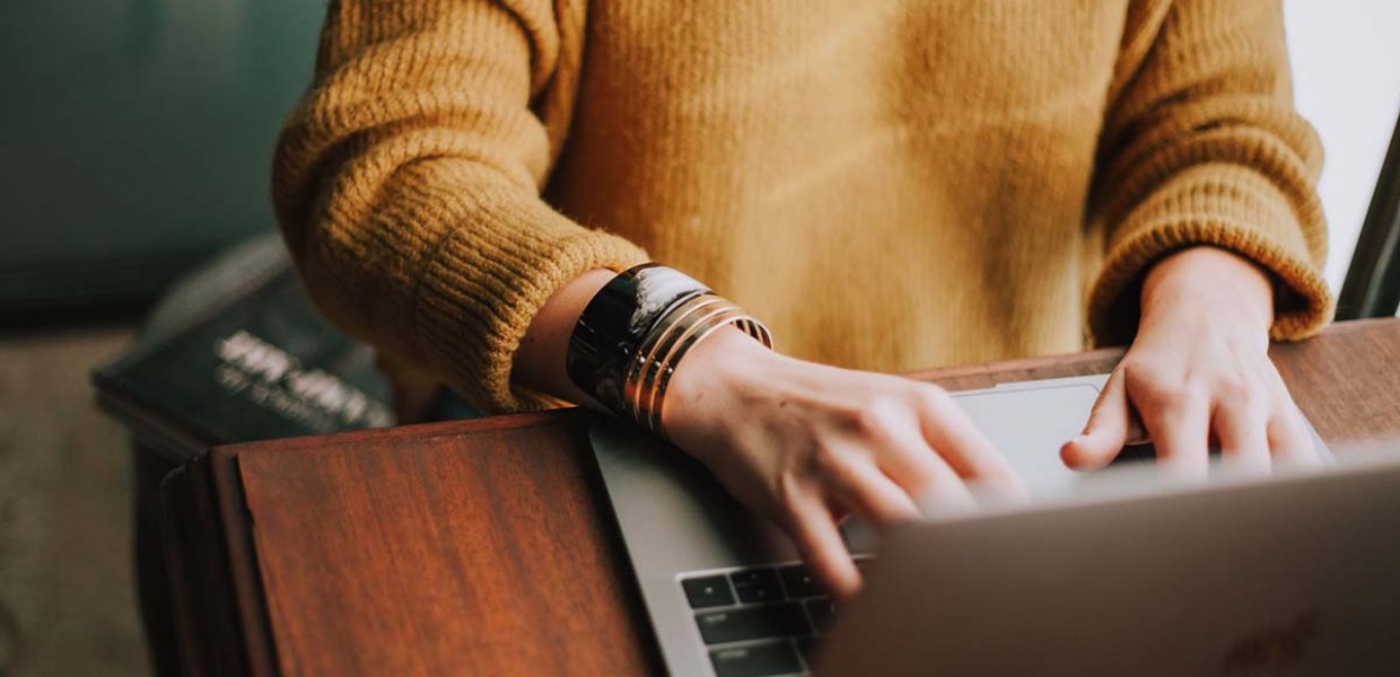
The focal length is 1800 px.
what is distance of the gold bangle bracelet at (674,349) to the camera
(in centimeters) About 68.6cm
the keyboard key at (753,623) vs the ribbed sweater cuff at (1219,226), which is further away The ribbed sweater cuff
Which of the black bangle bracelet at (622,327) or the surface at (859,54) is the shorter distance from the camera? The black bangle bracelet at (622,327)
I'm trying to figure out if the surface at (868,200) or the surface at (1186,244) is closer to the camera. Which? The surface at (1186,244)
What distance is there between the black bangle bracelet at (622,327) and the ribbed sweater cuff at (1219,226)? (in centimeters) About 28.1cm
Tell me the distance from the camera to the surface at (1047,255). (in centimeters) About 96.6cm
